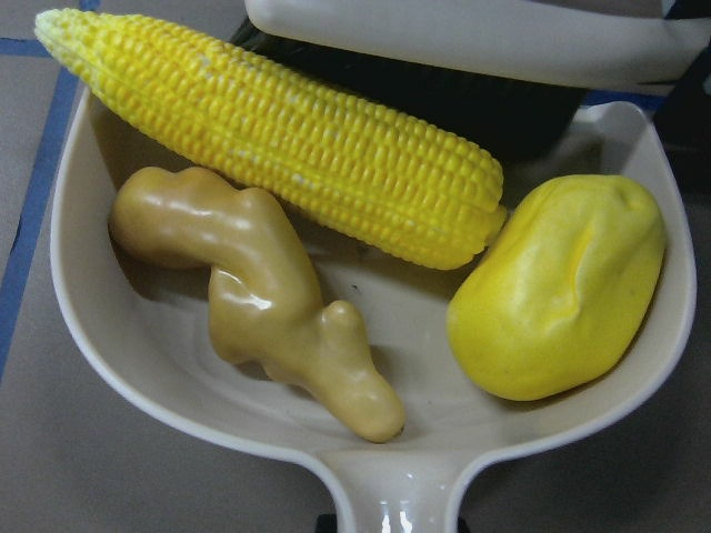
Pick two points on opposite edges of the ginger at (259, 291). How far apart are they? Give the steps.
True size: about 13.2 cm
Opposite edges: (149, 168), (391, 438)
Size in the image = sqrt((391 - 149)^2 + (438 - 168)^2) = 363 px
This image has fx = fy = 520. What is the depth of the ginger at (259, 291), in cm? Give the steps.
Depth = focal length * true size / size in the image = 520 * 13.2 / 363 = 18.9 cm
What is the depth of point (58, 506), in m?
0.189
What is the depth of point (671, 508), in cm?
20.2
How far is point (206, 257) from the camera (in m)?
0.184
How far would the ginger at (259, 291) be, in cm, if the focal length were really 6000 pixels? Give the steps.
Depth = focal length * true size / size in the image = 6000 * 13.2 / 363 = 218.2 cm
